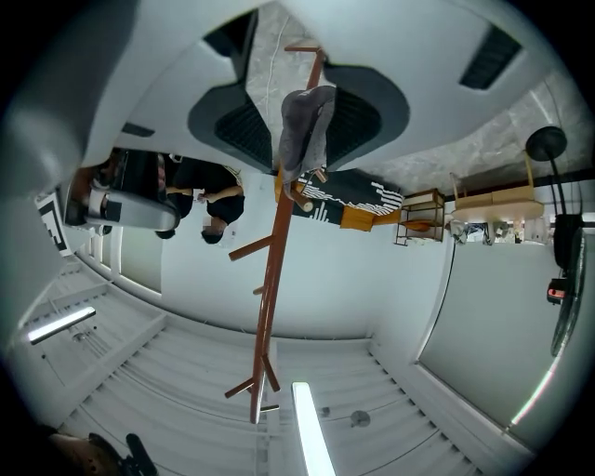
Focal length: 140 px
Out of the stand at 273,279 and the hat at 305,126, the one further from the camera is the stand.
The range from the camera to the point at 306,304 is 7 feet.
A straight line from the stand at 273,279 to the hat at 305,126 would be 1 foot long.
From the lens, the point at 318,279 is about 7 feet away.
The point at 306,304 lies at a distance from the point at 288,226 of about 7 feet.
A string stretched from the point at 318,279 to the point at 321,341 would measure 4 feet.
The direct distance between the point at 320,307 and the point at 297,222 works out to 5 feet.
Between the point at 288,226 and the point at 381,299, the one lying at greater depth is the point at 381,299.
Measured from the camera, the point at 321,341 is 7 feet away.
